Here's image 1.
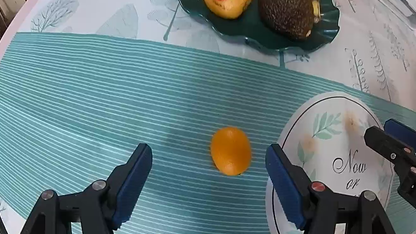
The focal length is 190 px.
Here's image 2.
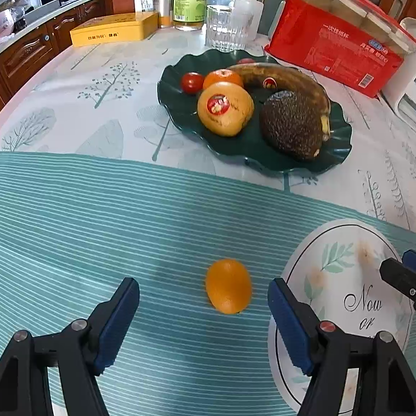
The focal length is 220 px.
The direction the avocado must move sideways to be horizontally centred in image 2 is left.
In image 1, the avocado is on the right.
